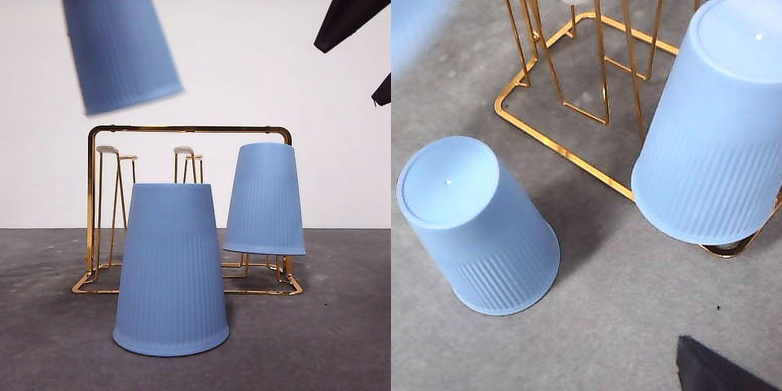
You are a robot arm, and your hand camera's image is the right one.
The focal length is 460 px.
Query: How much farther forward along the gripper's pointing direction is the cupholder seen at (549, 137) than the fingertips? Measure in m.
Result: roughly 0.266m
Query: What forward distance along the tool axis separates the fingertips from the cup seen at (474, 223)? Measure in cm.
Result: roughly 11.1cm
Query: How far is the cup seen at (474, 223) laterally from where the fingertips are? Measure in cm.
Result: 2.9cm to the left
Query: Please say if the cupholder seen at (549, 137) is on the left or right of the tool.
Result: right
